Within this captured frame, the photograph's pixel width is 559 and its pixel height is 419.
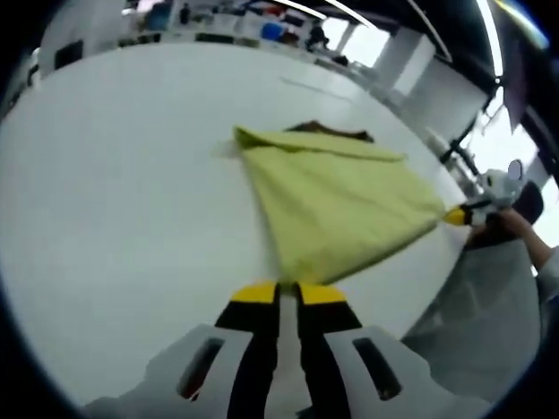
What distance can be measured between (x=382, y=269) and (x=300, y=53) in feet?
8.53

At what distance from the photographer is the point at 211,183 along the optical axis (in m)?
0.16

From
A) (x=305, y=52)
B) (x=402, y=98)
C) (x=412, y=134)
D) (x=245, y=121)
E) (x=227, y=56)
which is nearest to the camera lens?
(x=245, y=121)

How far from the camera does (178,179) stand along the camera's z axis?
153 mm

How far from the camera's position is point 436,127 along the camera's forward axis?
3.06 m

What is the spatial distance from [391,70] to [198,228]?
15.856 ft

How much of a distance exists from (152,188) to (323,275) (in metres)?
0.16

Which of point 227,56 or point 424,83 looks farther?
point 424,83

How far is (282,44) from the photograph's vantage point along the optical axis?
1653 mm

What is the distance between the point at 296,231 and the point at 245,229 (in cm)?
4.1

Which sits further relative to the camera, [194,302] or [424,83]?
[424,83]

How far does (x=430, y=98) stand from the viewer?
2.90 metres

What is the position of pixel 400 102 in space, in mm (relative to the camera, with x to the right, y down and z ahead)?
(2427, -2131, 2809)

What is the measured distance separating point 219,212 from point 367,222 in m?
0.14

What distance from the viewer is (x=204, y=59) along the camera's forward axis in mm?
408

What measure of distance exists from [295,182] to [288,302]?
0.385 ft

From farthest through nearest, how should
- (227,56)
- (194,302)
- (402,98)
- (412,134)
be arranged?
(402,98), (412,134), (227,56), (194,302)

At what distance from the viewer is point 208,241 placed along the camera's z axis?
132mm

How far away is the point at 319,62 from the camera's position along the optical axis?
81.71 inches

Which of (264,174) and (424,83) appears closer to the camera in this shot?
(264,174)

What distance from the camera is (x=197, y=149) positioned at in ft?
0.60

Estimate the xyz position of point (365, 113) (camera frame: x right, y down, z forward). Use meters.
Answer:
(0.284, -0.316, 0.525)

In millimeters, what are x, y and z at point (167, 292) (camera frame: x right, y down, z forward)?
(-72, 54, 100)
